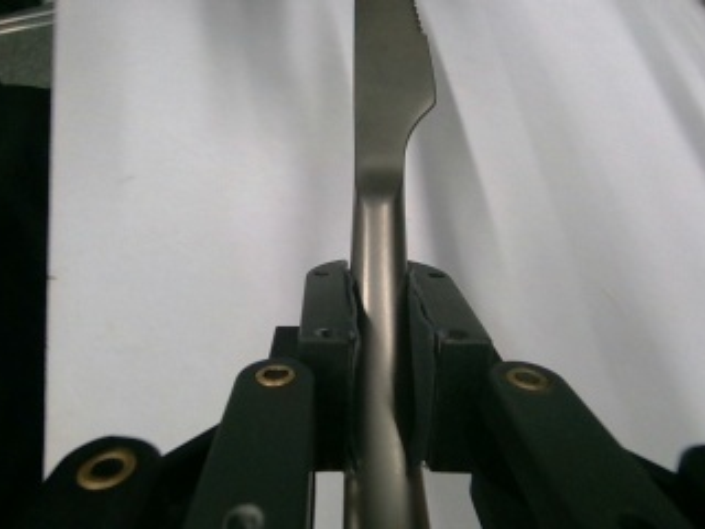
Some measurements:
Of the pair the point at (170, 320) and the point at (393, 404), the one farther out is the point at (170, 320).
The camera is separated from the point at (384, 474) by 0.08 m.
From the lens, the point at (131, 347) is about 0.16 m away.
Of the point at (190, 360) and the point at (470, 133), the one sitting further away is the point at (470, 133).
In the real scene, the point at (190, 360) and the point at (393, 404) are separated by 0.09 m, point to point.
